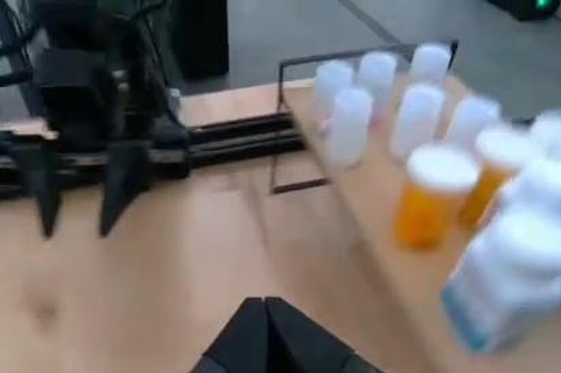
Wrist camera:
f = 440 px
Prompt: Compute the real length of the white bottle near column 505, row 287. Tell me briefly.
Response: Roughly 8.9 cm at its longest.

